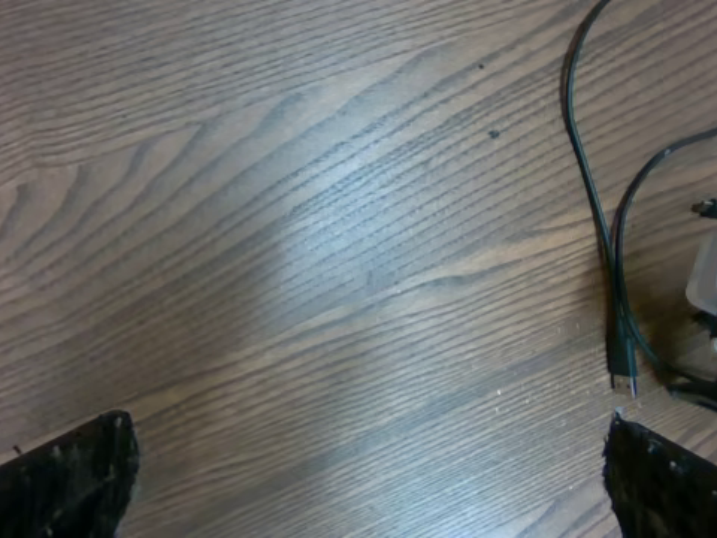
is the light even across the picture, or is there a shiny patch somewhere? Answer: it's uneven, with a soft bright glare around the upper middle.
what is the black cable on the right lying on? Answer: it's lying on the wood-grain surface.
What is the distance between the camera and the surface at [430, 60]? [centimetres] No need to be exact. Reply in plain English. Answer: Roughly 28 cm.
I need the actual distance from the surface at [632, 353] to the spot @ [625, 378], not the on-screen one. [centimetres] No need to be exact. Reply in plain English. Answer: About 2 cm.
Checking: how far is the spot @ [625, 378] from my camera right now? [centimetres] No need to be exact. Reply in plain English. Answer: 30 cm, roughly.
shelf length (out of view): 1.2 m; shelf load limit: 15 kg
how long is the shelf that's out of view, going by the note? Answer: the note says the shelf is 1.2 m long.
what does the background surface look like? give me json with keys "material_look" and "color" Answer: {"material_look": "wood grain", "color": "brown"}
